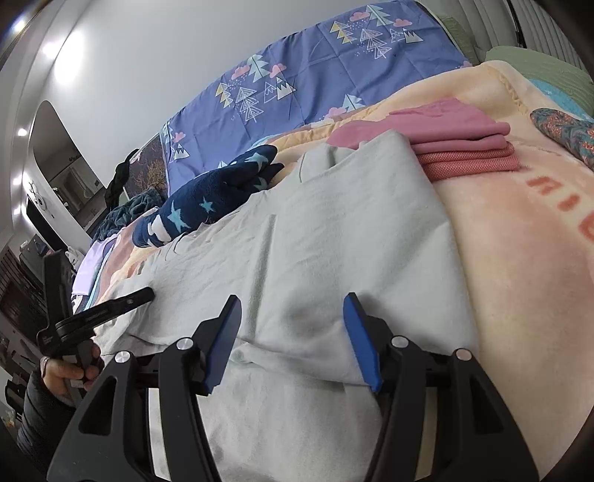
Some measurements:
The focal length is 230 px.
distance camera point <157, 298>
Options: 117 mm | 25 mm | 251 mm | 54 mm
251 mm
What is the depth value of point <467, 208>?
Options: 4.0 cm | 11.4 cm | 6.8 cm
11.4 cm
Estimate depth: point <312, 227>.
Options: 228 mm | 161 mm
161 mm
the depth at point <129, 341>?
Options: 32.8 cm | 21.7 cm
21.7 cm
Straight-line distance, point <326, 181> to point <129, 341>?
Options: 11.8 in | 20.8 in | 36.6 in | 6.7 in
11.8 in
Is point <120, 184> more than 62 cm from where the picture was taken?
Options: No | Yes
Yes
